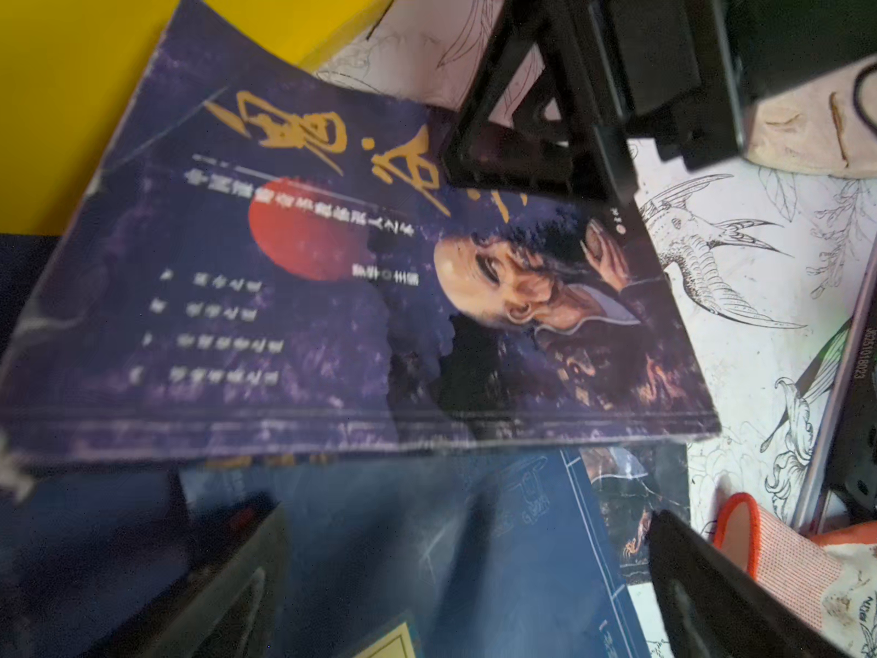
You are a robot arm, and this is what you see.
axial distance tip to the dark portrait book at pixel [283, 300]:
37 millimetres.
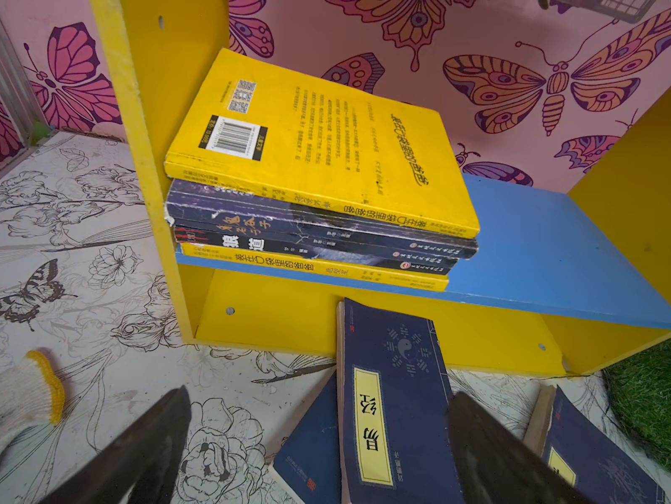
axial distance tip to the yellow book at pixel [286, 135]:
147 millimetres.
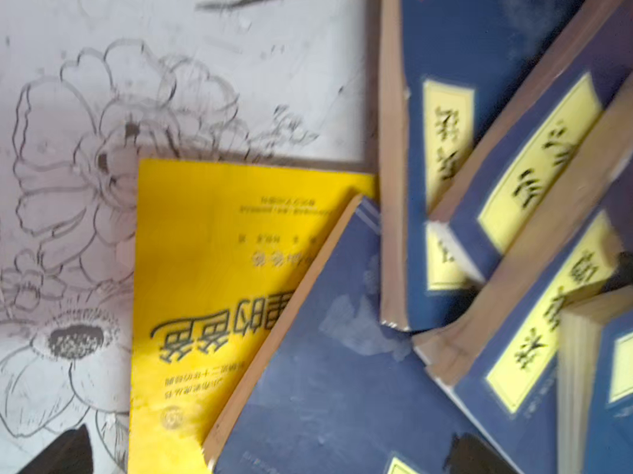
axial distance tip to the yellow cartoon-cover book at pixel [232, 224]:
93 millimetres.
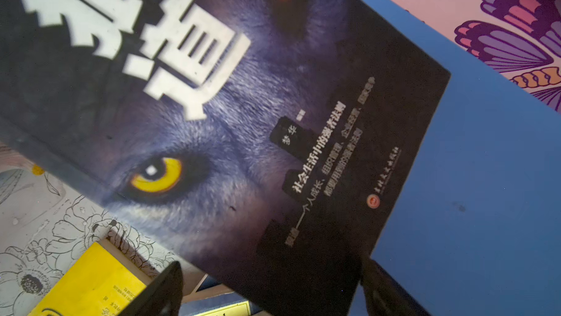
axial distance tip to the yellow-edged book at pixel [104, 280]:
75 millimetres.
